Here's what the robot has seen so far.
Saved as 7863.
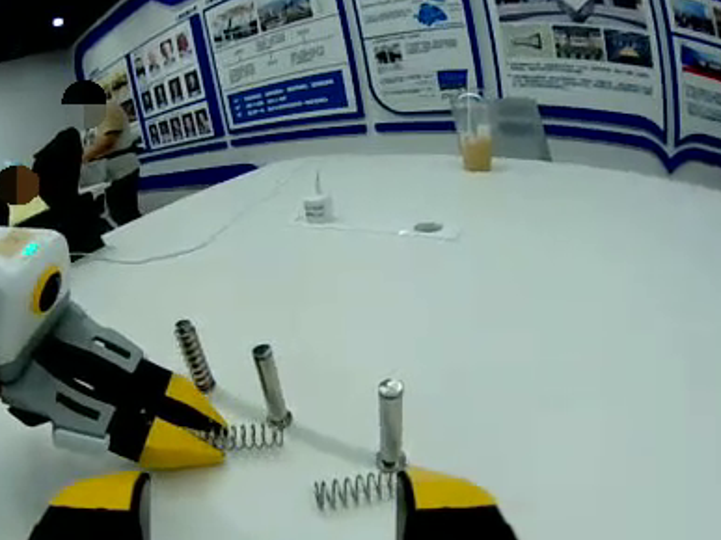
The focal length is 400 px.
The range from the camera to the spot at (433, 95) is 206 centimetres.
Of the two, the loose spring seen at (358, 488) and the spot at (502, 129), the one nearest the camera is the loose spring seen at (358, 488).
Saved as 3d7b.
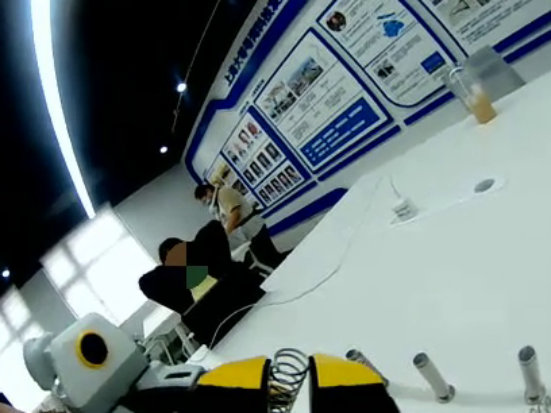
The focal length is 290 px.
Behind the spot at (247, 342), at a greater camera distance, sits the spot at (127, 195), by 401 centimetres.
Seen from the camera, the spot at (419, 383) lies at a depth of 19 centimetres.
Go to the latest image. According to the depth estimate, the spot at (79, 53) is 190 centimetres from the camera.
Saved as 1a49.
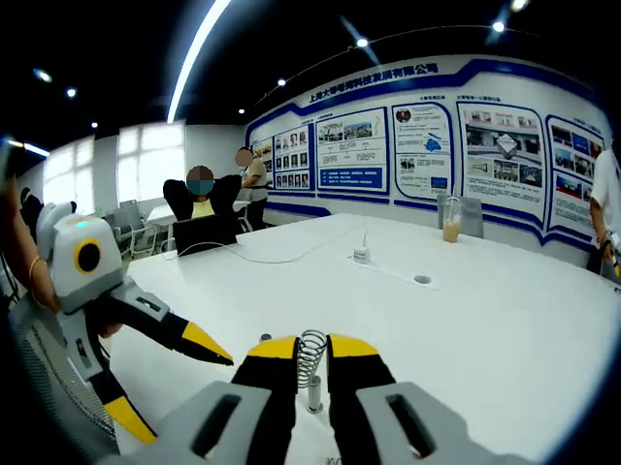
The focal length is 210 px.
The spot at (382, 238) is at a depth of 73 centimetres.
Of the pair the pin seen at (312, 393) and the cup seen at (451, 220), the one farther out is the cup.
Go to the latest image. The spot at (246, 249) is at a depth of 65 centimetres.
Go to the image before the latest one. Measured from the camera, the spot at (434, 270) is 32 centimetres away.
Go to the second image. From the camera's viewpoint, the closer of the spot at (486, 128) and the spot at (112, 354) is the spot at (112, 354).
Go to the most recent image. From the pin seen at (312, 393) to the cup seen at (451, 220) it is 76 centimetres.
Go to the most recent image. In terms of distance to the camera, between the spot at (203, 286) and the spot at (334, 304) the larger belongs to the spot at (203, 286).
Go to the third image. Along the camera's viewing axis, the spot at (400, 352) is 23 centimetres out.
